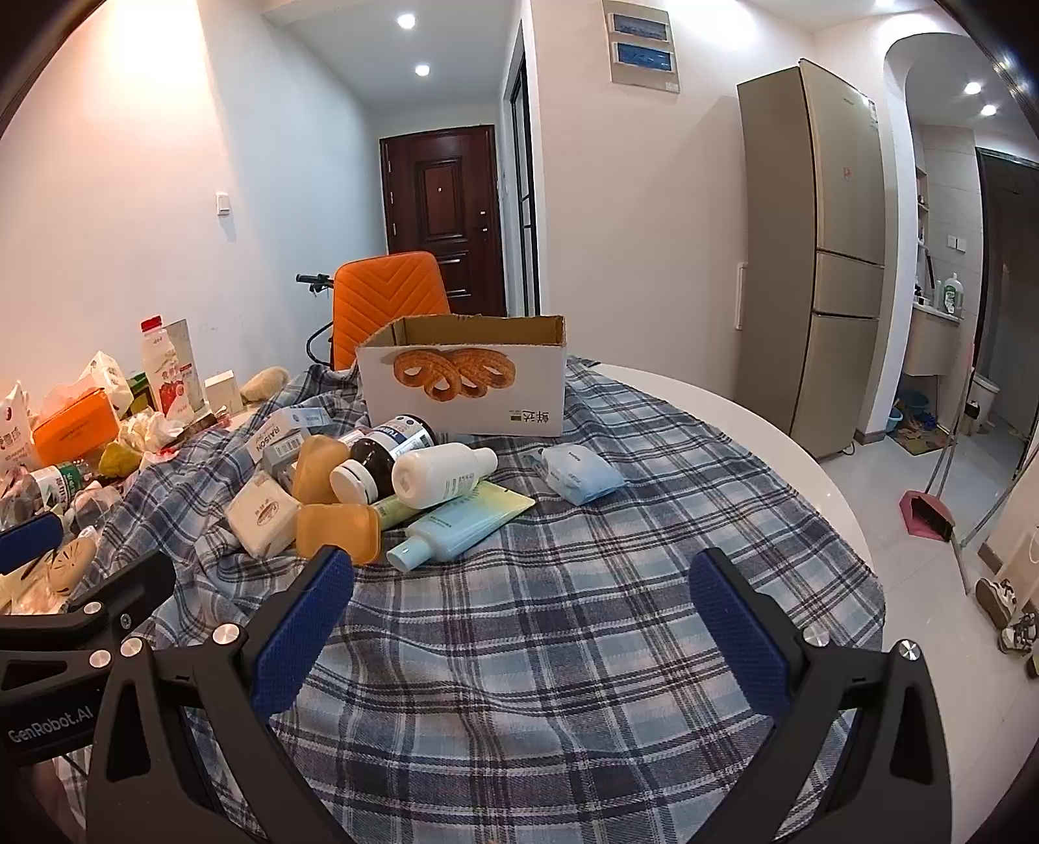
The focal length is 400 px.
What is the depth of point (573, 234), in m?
1.45
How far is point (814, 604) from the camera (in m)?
0.18
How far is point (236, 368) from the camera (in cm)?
123.3
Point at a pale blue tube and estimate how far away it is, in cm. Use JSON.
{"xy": [456, 526], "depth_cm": 25.1}
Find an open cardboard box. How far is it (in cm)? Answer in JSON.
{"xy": [464, 384], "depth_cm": 36.9}
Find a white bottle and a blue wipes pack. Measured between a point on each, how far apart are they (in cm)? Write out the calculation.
White bottle: pixel (444, 474), depth ~ 25.8 cm
Blue wipes pack: pixel (580, 474), depth ~ 29.0 cm
Offset in the image plane ~ 9.4 cm
Depth offset = 29.0 - 25.8 = 3.2 cm
Distance = sqrt(offset in the image plane**2 + depth offset**2) = sqrt(9.4**2 + 3.2**2) = 9.9 cm
